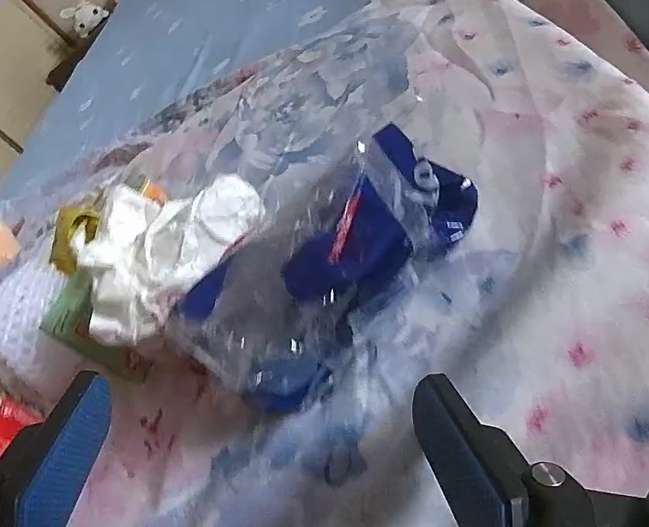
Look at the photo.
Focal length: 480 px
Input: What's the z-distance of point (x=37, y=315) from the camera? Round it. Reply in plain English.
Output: Its depth is about 20 centimeters.
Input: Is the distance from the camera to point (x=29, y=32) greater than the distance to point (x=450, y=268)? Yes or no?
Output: Yes
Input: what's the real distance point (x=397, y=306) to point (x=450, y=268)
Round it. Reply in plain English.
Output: Estimated: 2 centimeters.
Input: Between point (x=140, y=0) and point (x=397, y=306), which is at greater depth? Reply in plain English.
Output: Point (x=140, y=0) is the farther one.
